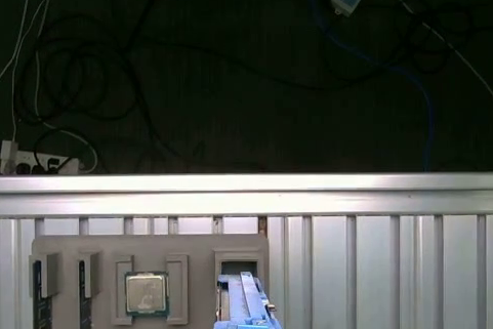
the processor chip - width (cm): 3
line length the power strip at x=16, y=162 to the processor chip at x=147, y=295 (cm): 103
less depth (the processor chip vs the power strip at x=16, y=162): processor chip
